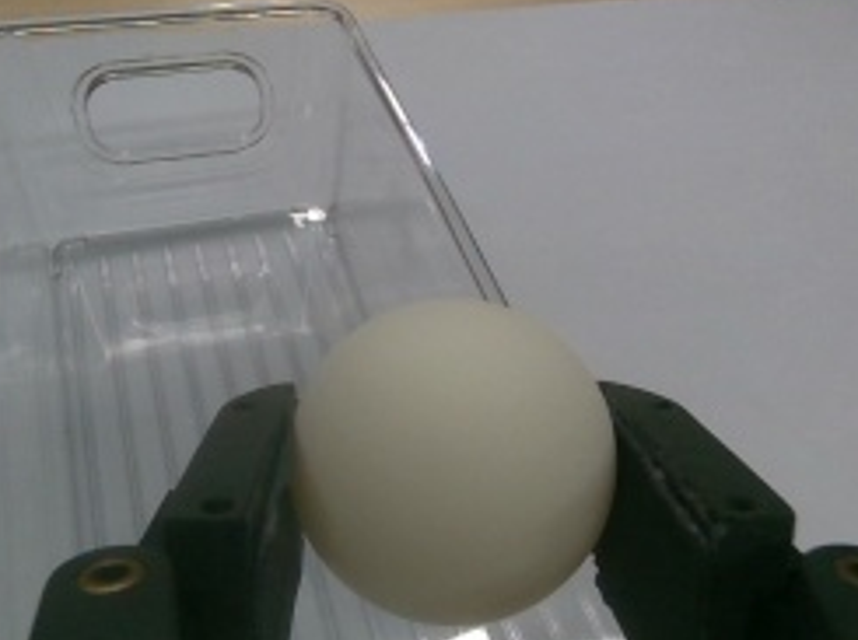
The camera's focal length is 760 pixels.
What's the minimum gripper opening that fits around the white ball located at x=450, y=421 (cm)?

3 cm

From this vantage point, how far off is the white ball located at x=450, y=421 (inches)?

3 in

